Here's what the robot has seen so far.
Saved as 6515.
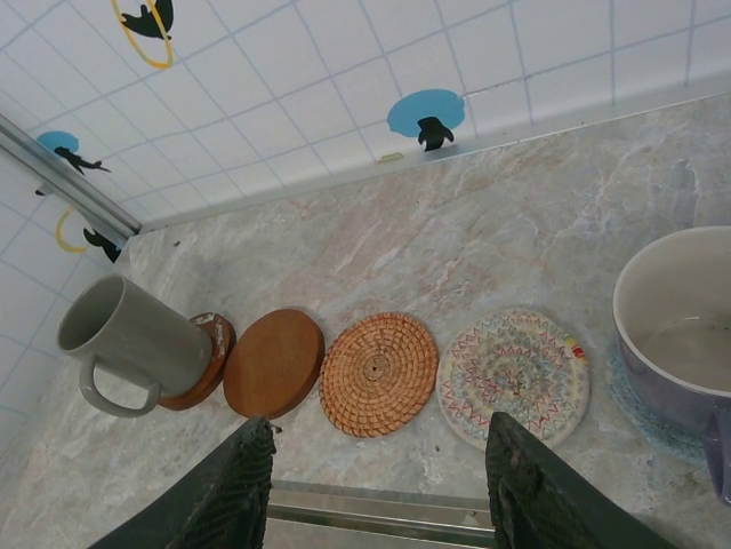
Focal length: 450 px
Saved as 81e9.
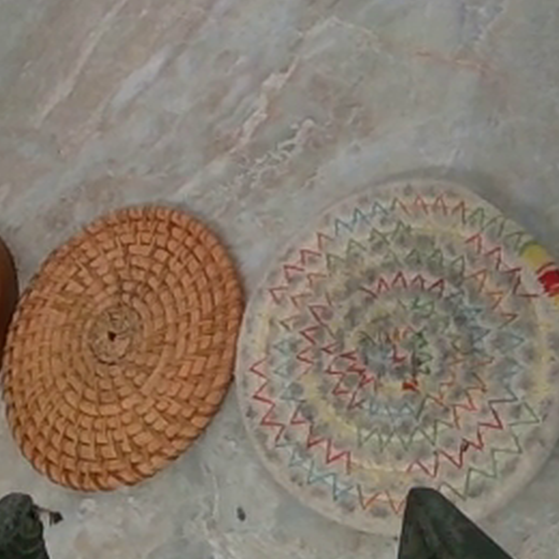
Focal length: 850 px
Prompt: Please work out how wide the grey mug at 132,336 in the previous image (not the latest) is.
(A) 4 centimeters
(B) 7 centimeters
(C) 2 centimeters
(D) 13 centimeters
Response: D

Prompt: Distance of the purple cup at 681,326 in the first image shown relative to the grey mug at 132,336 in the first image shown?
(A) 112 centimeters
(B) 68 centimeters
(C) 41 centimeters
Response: C

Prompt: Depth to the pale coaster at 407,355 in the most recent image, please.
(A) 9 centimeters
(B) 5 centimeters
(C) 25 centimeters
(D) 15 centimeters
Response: C

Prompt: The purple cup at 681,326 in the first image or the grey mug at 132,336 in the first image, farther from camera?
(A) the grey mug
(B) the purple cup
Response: A

